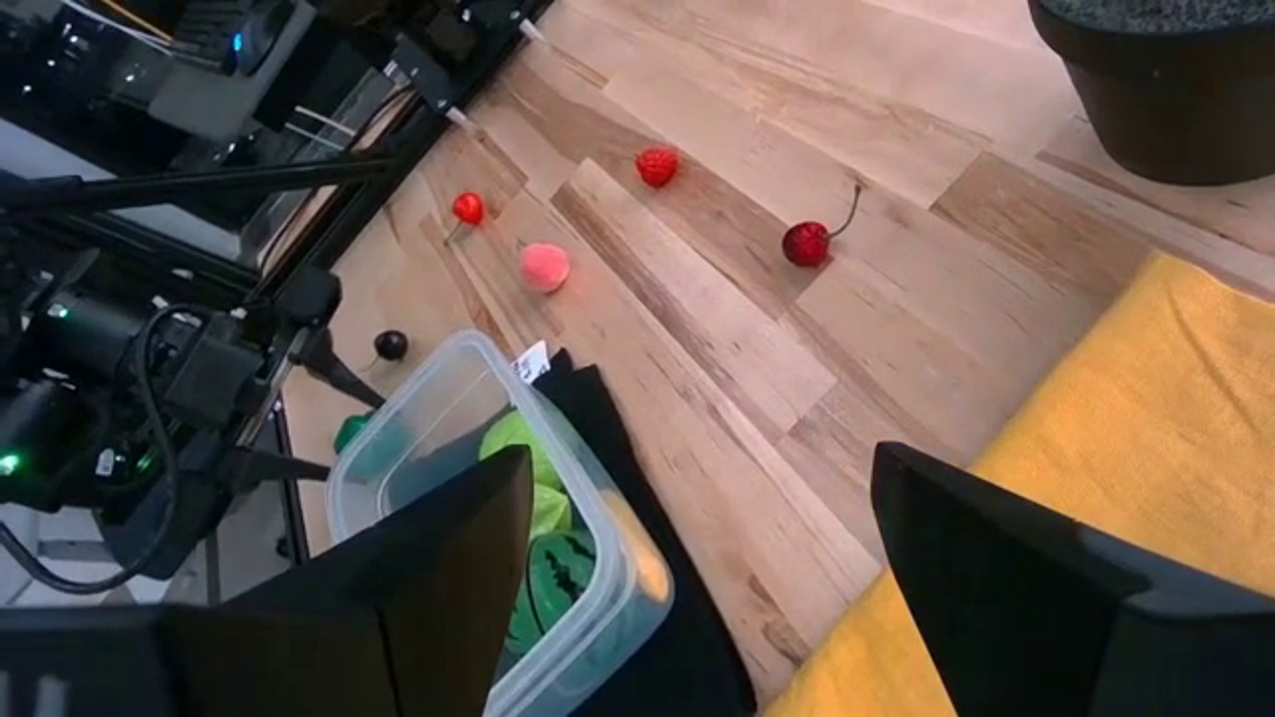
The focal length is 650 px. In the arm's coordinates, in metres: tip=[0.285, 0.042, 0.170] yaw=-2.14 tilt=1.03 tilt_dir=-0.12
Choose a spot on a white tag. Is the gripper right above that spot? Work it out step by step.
White tag: pixel (532, 361)
Spot straight below the gripper: (966, 609)
Gap right in the picture ≈ -0.224 m
Gap up in the picture ≈ 0.169 m
Picture right, in the arm's axes = (cos(yaw), sin(yaw)) = (cos(-2.14), sin(-2.14)) = (-0.539, -0.842)
Picture up, in the arm's axes = (-sin(yaw), cos(yaw)) = (0.842, -0.539)
Move = gap right × picture right + gap up × picture up = -0.224 × (-0.539, -0.842) + 0.169 × (0.842, -0.539) = (0.263, 0.098) m
Goal = tip + move = (0.285, 0.042) + (0.263, 0.098) = (0.548, 0.140) m
Distance to move = √(0.263² + 0.098²) = 0.281 m
Lined up (within 0.02 m)? 0.281 ≥ 0.02, so no
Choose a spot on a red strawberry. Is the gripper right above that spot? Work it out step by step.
Red strawberry: pixel (658, 160)
Spot straight below the gripper: (966, 609)
Gap right in the picture ≈ -0.117 m
Gap up in the picture ≈ 0.276 m
Picture right, in the arm's axes = (cos(yaw), sin(yaw)) = (cos(-2.14), sin(-2.14)) = (-0.539, -0.842)
Picture up, in the arm's axes = (-sin(yaw), cos(yaw)) = (0.842, -0.539)
Move = gap right × picture right + gap up × picture up = -0.117 × (-0.539, -0.842) + 0.276 × (0.842, -0.539) = (0.295, -0.050) m
Goal = tip + move = (0.285, 0.042) + (0.295, -0.050) = (0.580, -0.008) m
Distance to move = √(0.295² + (-0.050)²) = 0.299 m
Lined up (within 0.02 m)? 0.299 ≥ 0.02, so no
